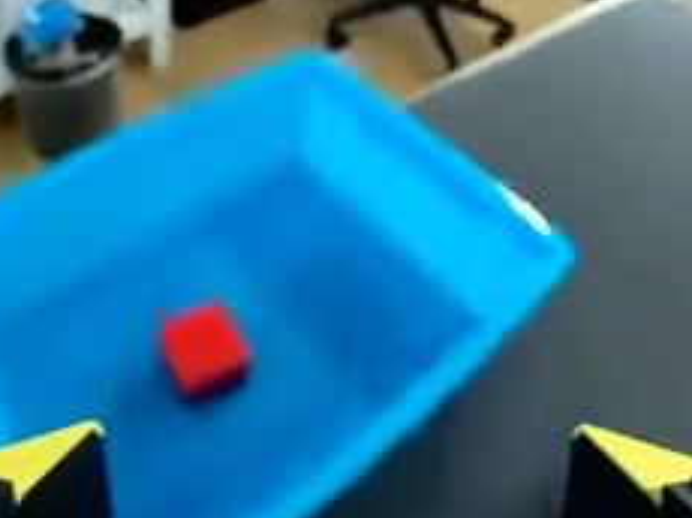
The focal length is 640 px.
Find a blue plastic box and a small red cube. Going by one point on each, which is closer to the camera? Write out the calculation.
Blue plastic box: at (374, 263), depth: about 32.5 cm
Small red cube: at (206, 353), depth: about 24.4 cm
Compare the depths: 24.4 < 32.5
Answer: small red cube
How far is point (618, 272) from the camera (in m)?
0.35
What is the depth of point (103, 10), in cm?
140.7
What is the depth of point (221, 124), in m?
0.30
